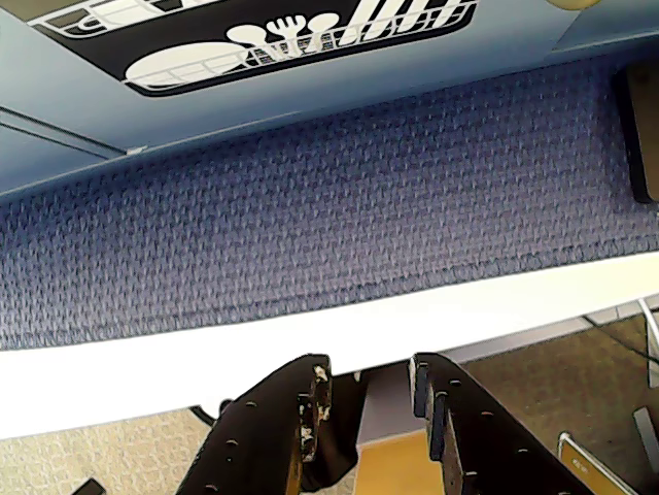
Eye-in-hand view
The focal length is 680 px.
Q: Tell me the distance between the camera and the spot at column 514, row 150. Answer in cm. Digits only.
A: 28.5
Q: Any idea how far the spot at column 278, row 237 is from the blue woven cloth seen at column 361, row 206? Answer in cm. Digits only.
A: 3.9
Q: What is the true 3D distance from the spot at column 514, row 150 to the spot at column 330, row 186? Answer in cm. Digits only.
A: 8.0
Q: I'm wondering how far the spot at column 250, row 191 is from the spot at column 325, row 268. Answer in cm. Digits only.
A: 4.7
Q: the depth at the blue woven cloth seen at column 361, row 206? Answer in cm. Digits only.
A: 29.1
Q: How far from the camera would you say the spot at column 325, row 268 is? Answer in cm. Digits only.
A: 29.4
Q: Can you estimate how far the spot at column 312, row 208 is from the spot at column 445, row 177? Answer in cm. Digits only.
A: 5.8
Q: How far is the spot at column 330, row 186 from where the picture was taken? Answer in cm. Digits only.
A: 29.0
